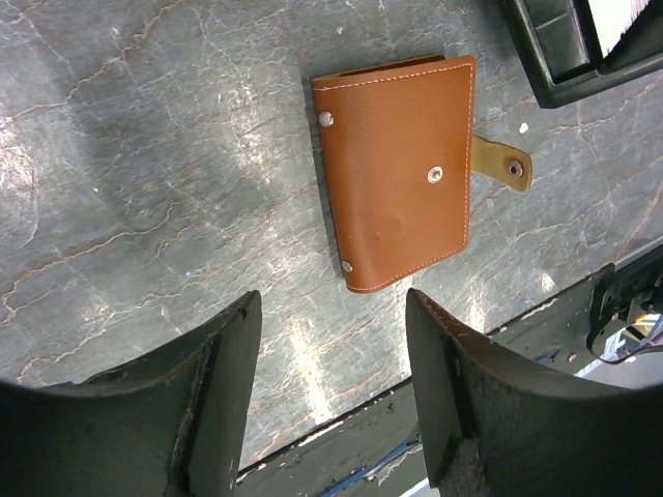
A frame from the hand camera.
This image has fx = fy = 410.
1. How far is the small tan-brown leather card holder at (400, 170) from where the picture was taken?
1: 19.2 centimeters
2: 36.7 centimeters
1
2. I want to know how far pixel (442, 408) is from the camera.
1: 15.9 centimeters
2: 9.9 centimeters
2
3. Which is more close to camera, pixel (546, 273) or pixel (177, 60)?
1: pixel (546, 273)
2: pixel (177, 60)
2
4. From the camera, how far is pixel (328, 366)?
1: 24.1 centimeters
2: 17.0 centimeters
1
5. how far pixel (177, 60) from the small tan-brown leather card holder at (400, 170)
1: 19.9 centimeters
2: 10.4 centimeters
2
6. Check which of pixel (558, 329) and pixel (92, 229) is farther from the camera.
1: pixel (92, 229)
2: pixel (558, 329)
2
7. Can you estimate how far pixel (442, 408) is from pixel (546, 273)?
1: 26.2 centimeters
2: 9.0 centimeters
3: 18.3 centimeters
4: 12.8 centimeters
1
